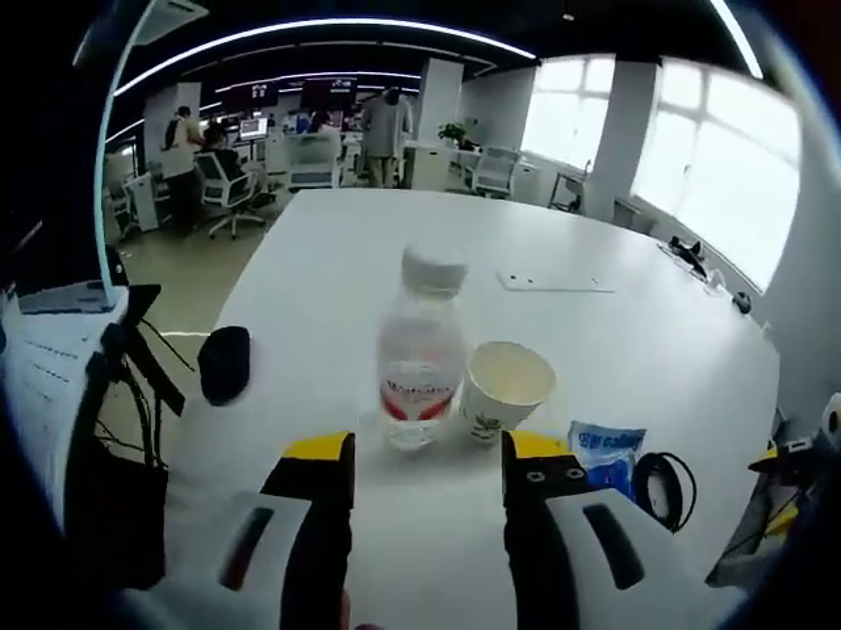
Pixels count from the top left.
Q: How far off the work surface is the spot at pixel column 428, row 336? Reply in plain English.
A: It's 13.6 centimeters up.
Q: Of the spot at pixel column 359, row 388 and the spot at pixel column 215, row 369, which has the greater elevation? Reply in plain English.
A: The spot at pixel column 215, row 369 is higher.
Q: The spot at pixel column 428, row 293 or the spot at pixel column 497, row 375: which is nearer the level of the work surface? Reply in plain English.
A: The spot at pixel column 497, row 375 is lower.
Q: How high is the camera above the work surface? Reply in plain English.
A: It's 23.2 centimeters up.
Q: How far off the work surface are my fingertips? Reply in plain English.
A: I'd estimate 11.6 centimeters.
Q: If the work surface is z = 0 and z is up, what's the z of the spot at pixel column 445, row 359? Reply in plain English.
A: Its height is 12.1 centimeters.
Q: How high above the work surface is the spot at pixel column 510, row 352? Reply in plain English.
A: Its height is 7.6 centimeters.
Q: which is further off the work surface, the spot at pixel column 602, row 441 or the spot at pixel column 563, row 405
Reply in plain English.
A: It's the spot at pixel column 602, row 441.
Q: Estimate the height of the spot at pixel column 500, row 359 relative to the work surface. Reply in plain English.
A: Its height is 7.1 centimeters.
